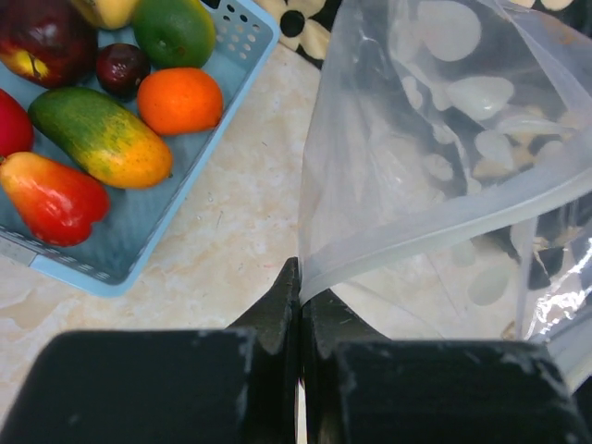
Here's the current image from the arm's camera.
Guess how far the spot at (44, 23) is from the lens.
0.283 metres.
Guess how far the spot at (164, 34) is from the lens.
0.334 metres.
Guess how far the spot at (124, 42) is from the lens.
0.368 metres.
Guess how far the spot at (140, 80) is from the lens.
0.339 metres.
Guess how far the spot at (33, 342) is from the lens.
0.309 metres.
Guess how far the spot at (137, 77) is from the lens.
0.336 metres.
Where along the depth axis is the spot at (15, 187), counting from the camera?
0.261 metres.
